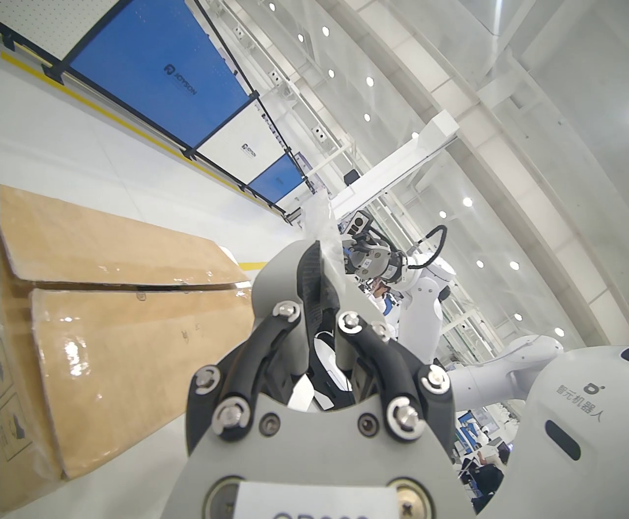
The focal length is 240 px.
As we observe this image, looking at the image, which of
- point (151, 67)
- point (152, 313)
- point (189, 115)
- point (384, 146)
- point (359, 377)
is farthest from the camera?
point (384, 146)

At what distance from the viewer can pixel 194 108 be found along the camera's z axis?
7.738 ft

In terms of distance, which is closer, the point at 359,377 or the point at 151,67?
the point at 359,377

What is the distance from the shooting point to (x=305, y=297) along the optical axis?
4.38 inches

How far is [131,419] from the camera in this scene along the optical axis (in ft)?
0.527

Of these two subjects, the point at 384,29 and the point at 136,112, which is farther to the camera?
the point at 384,29

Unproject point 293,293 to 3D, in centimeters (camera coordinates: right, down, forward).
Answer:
(-1.2, 1.4, 10.1)

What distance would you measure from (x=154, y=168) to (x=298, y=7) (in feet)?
21.623

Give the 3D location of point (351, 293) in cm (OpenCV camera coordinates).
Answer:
(1.4, 1.6, 10.8)

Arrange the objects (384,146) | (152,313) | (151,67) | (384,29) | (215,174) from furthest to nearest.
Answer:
(384,146), (384,29), (215,174), (151,67), (152,313)

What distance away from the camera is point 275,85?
5.946m

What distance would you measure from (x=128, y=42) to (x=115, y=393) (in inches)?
101.01

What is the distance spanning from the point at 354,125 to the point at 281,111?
202.4 cm

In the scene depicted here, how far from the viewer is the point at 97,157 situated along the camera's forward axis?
1.401 meters

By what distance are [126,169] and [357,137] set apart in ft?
20.001

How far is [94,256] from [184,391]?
0.482ft

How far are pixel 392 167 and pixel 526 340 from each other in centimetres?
573.0

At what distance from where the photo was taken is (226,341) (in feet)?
0.990

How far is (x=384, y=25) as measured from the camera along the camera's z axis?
4431 millimetres

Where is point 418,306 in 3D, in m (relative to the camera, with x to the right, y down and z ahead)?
(0.187, 0.090, 0.449)

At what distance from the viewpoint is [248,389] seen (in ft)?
0.212

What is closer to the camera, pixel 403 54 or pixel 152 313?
pixel 152 313

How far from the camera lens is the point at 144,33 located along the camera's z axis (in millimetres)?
1578
